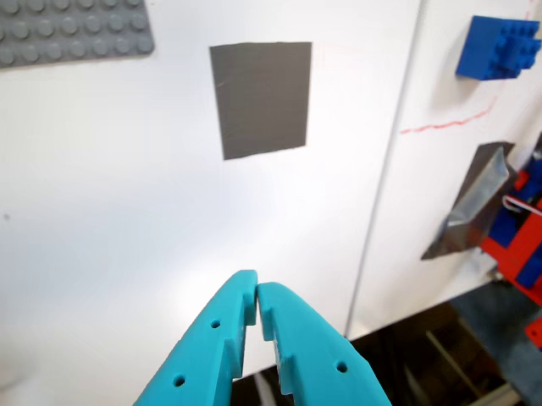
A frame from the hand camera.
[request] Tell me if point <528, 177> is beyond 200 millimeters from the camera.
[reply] Yes
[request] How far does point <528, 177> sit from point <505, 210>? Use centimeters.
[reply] Approximately 3.6 centimeters
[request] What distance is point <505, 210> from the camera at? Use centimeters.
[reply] Approximately 26.4 centimeters
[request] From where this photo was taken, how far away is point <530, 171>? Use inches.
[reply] Approximately 10.3 inches
